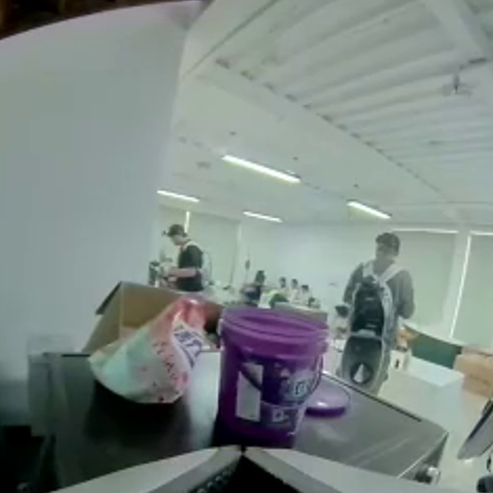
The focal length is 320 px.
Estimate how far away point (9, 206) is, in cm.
117.3
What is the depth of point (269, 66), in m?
2.14
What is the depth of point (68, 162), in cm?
129.1
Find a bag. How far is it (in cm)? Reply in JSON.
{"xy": [149, 363], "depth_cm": 47.1}
